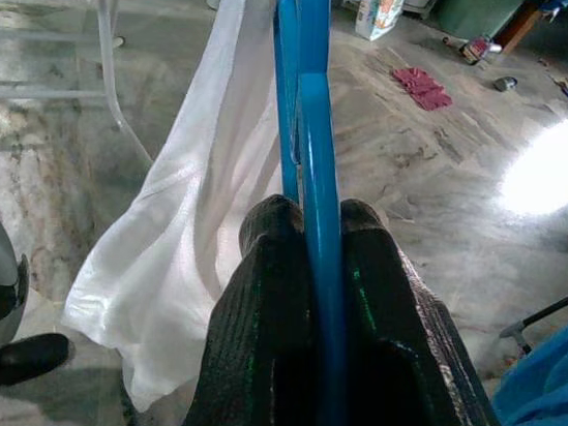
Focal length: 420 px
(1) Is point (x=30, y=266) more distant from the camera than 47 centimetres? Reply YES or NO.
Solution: YES
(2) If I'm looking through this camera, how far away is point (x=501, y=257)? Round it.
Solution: 131 centimetres
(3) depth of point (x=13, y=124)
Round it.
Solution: 102 centimetres
